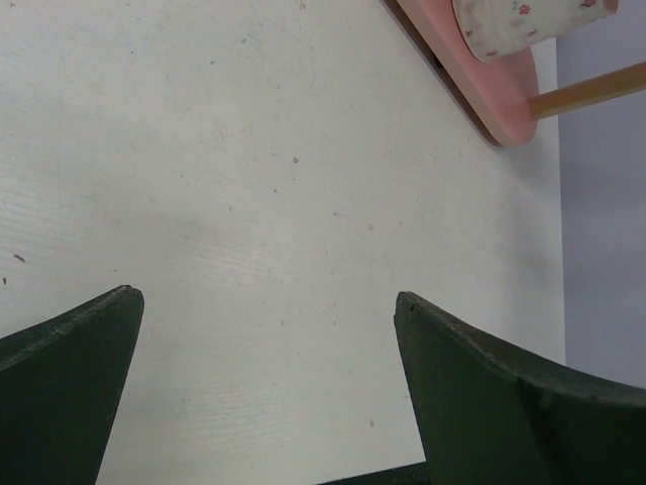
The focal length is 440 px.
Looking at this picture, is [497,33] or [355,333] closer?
[355,333]

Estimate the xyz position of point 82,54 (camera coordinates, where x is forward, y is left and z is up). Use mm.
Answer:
(209, 121, 95)

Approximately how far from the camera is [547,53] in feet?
2.467

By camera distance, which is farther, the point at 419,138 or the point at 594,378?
the point at 419,138

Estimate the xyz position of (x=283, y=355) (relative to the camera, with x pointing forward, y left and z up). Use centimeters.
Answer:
(28.7, 2.7, -7.5)

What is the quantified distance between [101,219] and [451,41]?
0.379 metres

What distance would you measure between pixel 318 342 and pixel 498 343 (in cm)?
22.1

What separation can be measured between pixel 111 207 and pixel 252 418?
5.94 inches

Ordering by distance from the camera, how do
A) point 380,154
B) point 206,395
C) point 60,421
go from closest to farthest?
point 60,421, point 206,395, point 380,154

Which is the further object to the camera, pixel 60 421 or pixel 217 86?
pixel 217 86

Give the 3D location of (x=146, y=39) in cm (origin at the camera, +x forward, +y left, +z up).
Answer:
(23.6, 9.8, 11.3)

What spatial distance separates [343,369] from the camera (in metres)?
0.329

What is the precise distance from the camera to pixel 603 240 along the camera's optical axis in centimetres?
71.6

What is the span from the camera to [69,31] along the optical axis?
206 mm

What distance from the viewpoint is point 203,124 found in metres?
0.258

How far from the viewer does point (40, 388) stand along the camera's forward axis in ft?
0.272

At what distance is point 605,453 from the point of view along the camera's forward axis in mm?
57

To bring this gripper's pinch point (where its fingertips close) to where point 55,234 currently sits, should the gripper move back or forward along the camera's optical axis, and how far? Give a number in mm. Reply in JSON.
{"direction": "forward", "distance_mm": 45}

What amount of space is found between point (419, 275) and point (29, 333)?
0.359m

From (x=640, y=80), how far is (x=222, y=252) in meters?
0.496

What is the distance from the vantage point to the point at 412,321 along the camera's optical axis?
0.132 meters

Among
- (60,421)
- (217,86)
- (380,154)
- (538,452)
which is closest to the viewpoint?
(538,452)

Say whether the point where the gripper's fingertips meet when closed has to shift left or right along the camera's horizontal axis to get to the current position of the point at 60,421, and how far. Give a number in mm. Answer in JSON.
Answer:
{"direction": "left", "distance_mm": 39}

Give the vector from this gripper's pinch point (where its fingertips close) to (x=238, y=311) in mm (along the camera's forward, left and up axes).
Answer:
(116, 32, -24)

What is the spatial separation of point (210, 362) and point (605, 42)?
865 mm

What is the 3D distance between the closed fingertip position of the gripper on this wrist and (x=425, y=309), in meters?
0.053

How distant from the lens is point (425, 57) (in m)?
0.460
